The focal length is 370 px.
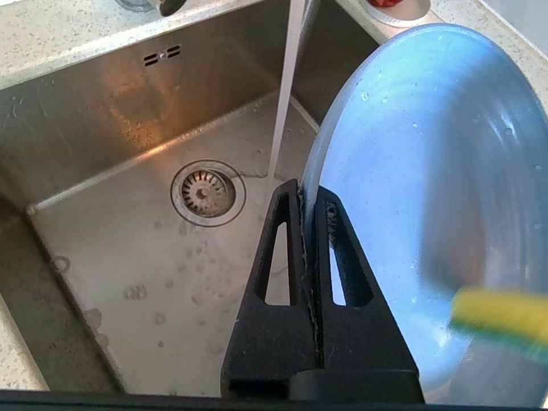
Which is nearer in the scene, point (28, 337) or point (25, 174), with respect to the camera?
point (28, 337)

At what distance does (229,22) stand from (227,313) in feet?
1.300

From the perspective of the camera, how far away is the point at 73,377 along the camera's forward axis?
337mm

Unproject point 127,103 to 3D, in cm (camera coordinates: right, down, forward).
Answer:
(-20.0, -13.8, 49.9)

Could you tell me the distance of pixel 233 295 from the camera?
53.2cm

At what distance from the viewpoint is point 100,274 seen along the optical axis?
0.521 meters

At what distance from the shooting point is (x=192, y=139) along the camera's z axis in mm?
639

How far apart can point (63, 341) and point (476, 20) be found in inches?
25.95

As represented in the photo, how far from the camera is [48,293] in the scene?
0.426 metres

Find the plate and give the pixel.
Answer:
[442,172]

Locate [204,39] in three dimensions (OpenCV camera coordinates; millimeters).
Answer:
(-94, -222, 495)

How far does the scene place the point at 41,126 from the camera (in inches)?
17.39

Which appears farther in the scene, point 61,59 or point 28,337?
point 61,59

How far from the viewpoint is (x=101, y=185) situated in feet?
1.892

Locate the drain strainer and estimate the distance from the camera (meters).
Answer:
(207, 192), 0.604 meters

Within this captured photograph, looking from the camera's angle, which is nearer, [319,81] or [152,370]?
[152,370]

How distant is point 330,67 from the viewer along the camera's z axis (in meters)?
0.607

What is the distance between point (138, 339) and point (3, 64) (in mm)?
359

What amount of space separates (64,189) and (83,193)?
0.027m
